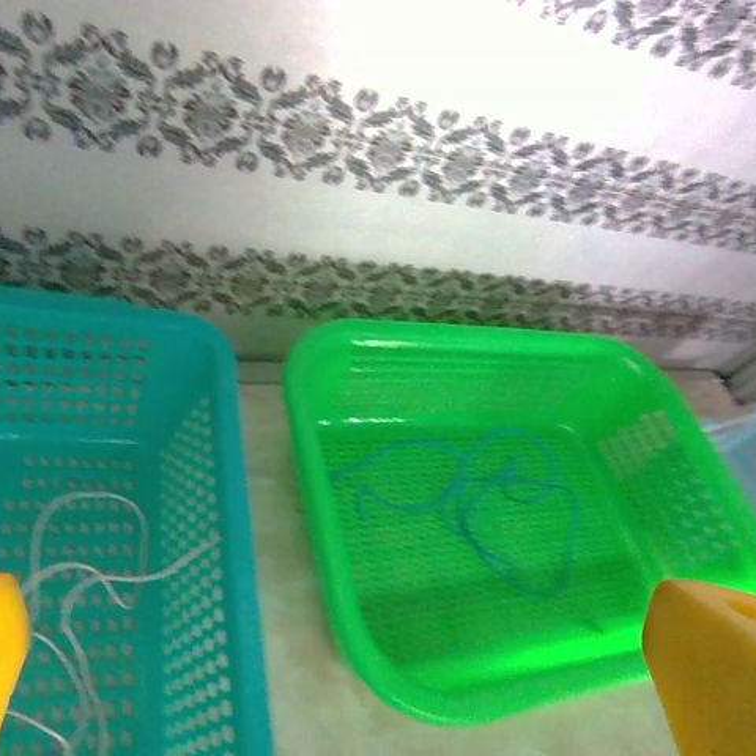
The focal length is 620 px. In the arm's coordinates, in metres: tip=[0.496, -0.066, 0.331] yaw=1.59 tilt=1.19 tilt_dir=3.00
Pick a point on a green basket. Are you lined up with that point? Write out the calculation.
Green basket: at (311, 474)
Spot straight below the gripper: below the picture
Error right in the picture ≈ 0.069 m
Error up in the picture ≈ 0.160 m
Picture right, in the arm's axes = (cos(yaw), sin(yaw)) = (cos(1.59), sin(1.59)) = (-0.019, 1.000)
Picture up, in the arm's axes = (-sin(yaw), cos(yaw)) = (-1.000, -0.019)
Move = error right · picture right + error up · picture up = 0.069 · (-0.019, 1.000) + 0.160 · (-1.000, -0.019) = (-0.161, 0.066) m
New position = tip + move = (0.496, -0.066) + (-0.161, 0.066) = (0.335, 0.000) m
Length of the move = √((-0.161)² + 0.066²) = 0.174 m
Lined up (within 0.02 m)? 0.174 ≥ 0.02, so no
